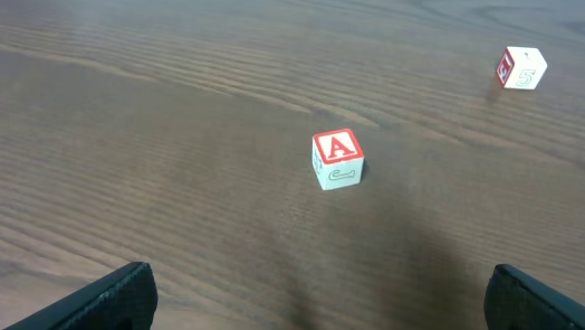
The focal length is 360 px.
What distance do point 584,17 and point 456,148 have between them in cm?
32.4

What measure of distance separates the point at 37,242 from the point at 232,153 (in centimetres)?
14.0

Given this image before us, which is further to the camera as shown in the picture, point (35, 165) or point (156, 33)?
point (156, 33)

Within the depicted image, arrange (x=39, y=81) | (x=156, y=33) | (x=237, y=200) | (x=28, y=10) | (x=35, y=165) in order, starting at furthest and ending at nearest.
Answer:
1. (x=28, y=10)
2. (x=156, y=33)
3. (x=39, y=81)
4. (x=35, y=165)
5. (x=237, y=200)

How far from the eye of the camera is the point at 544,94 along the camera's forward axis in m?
0.333

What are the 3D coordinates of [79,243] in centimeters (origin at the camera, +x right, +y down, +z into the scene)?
(-13.9, 5.1, 24.7)

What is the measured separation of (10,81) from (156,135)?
0.176 meters

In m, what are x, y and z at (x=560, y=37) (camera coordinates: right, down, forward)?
(0.316, -0.150, 0.397)

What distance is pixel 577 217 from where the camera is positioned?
245 mm

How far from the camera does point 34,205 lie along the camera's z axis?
0.878ft

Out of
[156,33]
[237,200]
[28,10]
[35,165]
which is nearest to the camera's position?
[237,200]

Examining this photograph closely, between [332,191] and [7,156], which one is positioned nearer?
[332,191]

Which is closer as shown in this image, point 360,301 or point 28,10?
point 360,301

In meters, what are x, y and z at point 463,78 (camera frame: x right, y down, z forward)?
(0.172, -0.086, 0.349)

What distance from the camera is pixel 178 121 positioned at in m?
0.319

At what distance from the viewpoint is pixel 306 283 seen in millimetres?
223

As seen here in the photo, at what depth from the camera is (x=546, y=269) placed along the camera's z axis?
222 mm

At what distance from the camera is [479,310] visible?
0.208 m

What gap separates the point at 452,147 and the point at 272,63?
0.638 feet

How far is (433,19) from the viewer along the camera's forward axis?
16.74 inches

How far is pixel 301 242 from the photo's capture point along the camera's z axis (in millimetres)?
241

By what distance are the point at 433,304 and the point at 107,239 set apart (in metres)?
0.211

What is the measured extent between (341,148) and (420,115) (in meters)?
0.106
